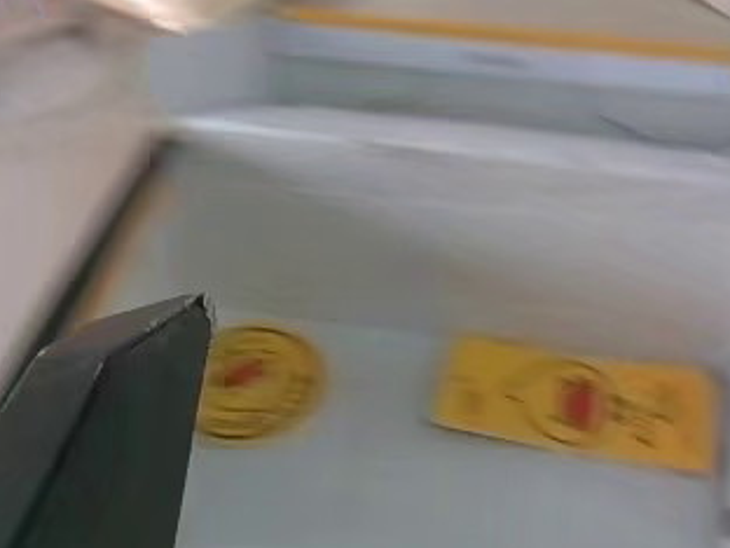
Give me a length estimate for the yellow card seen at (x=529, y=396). 75 mm
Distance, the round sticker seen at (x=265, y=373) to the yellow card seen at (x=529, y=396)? 72 mm
